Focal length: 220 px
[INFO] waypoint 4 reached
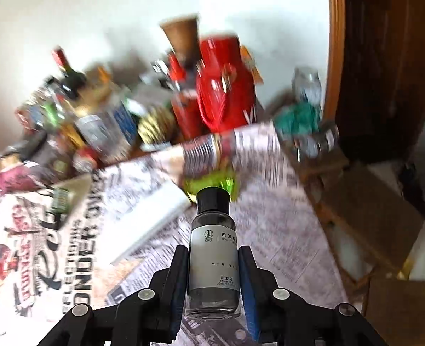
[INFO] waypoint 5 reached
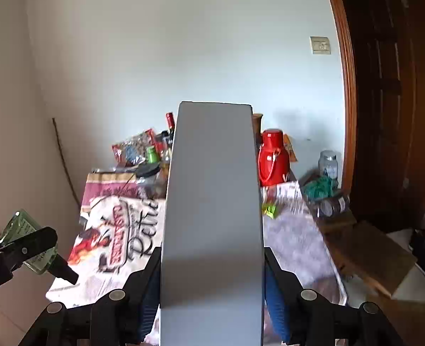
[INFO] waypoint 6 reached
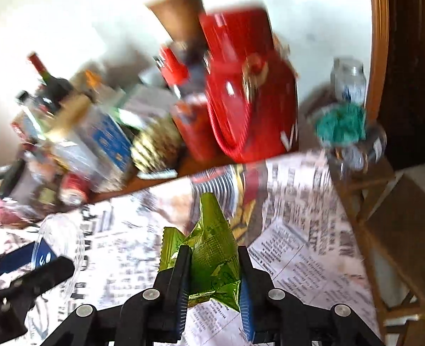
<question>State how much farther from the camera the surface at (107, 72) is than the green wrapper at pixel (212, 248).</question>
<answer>About 38.3 cm</answer>
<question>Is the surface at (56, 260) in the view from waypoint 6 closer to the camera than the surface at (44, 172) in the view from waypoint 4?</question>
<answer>Yep</answer>
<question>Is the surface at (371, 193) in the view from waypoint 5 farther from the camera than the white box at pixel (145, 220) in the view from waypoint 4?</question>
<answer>Yep</answer>
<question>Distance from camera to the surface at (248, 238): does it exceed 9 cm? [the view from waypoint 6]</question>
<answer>Yep</answer>
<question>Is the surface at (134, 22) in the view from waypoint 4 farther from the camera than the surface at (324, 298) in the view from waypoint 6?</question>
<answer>Yep</answer>
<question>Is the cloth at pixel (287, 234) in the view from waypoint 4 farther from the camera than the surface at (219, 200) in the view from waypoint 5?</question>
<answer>Yep</answer>
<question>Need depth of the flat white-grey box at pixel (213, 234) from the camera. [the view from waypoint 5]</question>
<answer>About 9.9 cm</answer>
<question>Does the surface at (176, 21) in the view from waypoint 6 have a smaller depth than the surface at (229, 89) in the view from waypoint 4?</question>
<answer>Yep</answer>
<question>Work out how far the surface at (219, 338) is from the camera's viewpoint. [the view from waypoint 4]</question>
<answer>About 20.4 cm</answer>
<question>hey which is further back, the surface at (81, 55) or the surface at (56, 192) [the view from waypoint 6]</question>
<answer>The surface at (81, 55)</answer>
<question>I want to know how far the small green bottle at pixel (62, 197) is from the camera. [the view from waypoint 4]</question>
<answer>About 37.8 cm</answer>
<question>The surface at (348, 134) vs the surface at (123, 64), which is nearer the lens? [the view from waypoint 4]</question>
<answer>The surface at (123, 64)</answer>
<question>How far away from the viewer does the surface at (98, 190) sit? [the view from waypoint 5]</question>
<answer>About 79.2 cm</answer>
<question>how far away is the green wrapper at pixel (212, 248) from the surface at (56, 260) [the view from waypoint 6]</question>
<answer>About 11.1 cm</answer>
